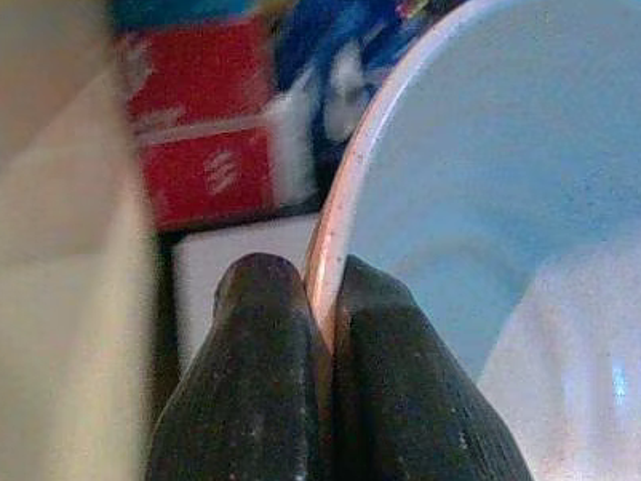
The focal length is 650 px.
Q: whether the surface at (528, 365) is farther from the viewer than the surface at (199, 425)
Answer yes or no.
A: yes
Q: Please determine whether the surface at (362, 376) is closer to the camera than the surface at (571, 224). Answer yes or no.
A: yes
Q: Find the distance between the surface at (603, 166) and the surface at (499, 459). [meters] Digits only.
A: 0.110
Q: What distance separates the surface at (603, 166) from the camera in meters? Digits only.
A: 0.156
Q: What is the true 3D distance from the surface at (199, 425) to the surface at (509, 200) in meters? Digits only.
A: 0.110
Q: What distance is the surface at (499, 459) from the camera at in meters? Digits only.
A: 0.064
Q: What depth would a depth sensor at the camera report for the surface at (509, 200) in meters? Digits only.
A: 0.154
